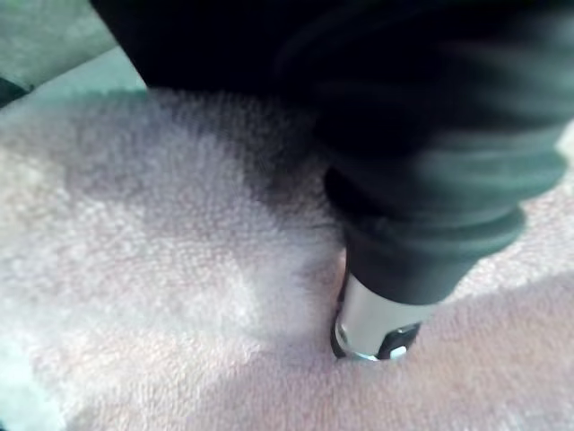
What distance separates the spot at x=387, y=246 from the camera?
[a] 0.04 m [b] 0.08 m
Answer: [b]
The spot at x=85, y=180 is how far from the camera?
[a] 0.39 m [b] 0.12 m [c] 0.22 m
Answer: [b]
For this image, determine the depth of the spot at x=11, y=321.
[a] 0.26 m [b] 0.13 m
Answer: [b]
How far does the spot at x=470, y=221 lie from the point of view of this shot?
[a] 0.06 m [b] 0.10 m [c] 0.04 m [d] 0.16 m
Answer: [a]
